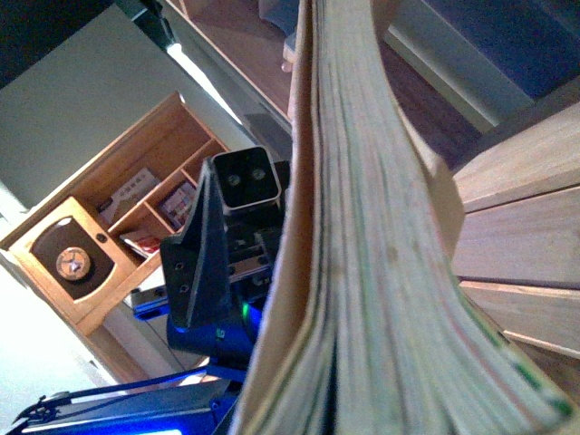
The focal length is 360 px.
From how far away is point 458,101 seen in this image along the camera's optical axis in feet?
2.606

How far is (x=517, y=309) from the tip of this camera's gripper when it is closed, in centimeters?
63.5

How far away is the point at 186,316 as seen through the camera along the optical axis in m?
0.193

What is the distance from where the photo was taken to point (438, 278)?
0.061 meters

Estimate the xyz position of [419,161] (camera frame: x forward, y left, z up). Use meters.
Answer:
(0.065, -0.023, 0.011)

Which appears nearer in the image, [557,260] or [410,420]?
[410,420]

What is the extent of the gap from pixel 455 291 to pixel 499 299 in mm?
664

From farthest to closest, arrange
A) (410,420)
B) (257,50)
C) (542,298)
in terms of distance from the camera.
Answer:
(257,50) > (542,298) > (410,420)

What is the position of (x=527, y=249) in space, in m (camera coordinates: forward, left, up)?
(0.461, -0.306, -0.036)

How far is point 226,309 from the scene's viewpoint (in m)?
0.193

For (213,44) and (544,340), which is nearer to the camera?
(544,340)

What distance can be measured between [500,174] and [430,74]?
424mm

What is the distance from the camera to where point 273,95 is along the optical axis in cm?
76.1

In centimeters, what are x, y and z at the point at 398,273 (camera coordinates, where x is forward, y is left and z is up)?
(6.2, -1.8, -0.9)

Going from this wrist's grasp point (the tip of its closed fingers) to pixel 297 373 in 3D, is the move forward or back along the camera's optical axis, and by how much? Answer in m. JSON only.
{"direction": "back", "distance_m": 0.038}

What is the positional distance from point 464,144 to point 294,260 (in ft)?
2.681

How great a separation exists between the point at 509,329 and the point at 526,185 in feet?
1.414

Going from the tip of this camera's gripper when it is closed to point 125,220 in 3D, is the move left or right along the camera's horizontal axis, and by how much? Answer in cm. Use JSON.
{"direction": "left", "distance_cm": 76.1}

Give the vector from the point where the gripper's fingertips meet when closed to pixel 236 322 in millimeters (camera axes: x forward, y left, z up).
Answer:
(108, 39, -35)

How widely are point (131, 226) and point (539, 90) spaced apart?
161.8 cm

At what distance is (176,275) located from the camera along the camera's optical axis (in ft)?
0.664

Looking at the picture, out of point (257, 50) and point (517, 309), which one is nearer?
point (517, 309)

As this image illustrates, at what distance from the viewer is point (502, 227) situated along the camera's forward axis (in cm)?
46.8

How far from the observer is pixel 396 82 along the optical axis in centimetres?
78.8

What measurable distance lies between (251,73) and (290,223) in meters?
0.769

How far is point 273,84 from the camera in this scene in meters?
0.762

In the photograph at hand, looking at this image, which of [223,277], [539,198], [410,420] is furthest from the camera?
[539,198]
